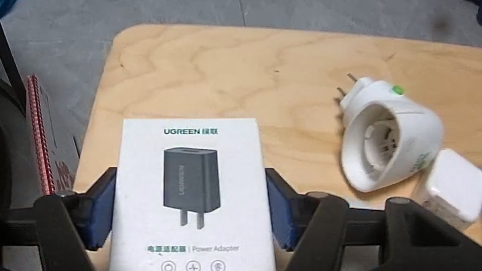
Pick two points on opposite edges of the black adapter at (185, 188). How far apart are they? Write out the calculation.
True size ≈ 2.0 cm
Edges: (163, 188), (219, 188)
Size in pixels = 219 - 163 = 56 px
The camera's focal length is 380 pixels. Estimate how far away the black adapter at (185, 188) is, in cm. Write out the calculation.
Distance = focal length * true size / size in pixels = 380 * 2.0 / 56 = 13.6 cm
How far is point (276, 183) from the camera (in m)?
0.132
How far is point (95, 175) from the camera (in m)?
0.225
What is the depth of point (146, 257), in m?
0.118
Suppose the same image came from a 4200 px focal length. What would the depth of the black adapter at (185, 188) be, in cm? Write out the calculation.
Distance = focal length * true size / size in pixels = 4200 * 2.0 / 56 = 150.0 cm
